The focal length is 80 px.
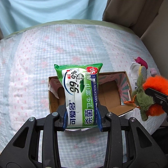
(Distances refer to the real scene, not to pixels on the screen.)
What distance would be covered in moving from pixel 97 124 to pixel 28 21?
3.511 feet

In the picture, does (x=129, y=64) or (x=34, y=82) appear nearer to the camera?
(x=34, y=82)

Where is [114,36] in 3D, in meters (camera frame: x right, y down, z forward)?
(0.241, -0.369, 0.512)

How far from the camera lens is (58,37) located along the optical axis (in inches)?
16.99

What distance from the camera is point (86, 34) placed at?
0.470 m

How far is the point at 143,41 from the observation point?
2.291 ft

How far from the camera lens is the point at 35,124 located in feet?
0.207

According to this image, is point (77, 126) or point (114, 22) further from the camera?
point (114, 22)

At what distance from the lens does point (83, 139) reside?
11.57 inches

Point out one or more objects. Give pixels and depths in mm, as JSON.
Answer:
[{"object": "wipes pack", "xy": [81, 95], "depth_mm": 96}]

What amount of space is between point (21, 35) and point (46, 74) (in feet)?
1.522

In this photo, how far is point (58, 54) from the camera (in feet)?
1.298

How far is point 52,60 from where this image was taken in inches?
15.03

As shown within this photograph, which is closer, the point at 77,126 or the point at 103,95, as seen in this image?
the point at 77,126

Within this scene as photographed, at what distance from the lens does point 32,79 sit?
1.101ft

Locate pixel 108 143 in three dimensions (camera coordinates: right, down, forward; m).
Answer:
(0.020, 0.049, 0.049)

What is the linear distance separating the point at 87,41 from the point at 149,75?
0.532 m

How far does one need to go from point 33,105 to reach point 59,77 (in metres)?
0.302
